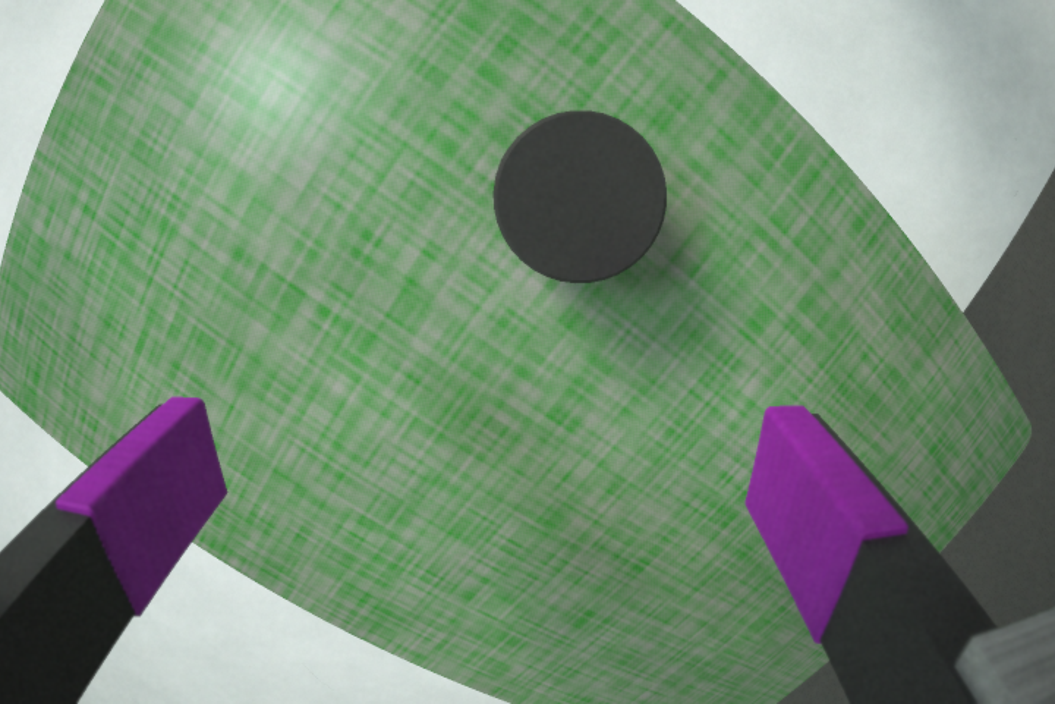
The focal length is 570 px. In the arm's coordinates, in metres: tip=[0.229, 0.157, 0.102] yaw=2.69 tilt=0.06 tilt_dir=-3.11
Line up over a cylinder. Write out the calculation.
Cylinder: pixel (579, 197)
Spot straight below the gripper: (485, 315)
Error right in the image: about 0.026 m
Error up in the image: about 0.045 m
Image right, in the arm's axes = (cos(yaw), sin(yaw)) = (cos(2.69), sin(2.69)) = (-0.900, 0.436)
Image up, in the arm's axes = (-sin(yaw), cos(yaw)) = (-0.436, -0.900)
Move = error right * image right + error up * image up = 0.026 * (-0.900, 0.436) + 0.045 * (-0.436, -0.900) = (-0.043, -0.029) m
Goal = tip + move = (0.229, 0.157) + (-0.043, -0.029) = (0.186, 0.128) m
Length of the move = sqrt((-0.043)^2 + (-0.029)^2) = 0.052 m
Lined up before the move (within 0.02 m)? 0.052 >= 0.02, so no
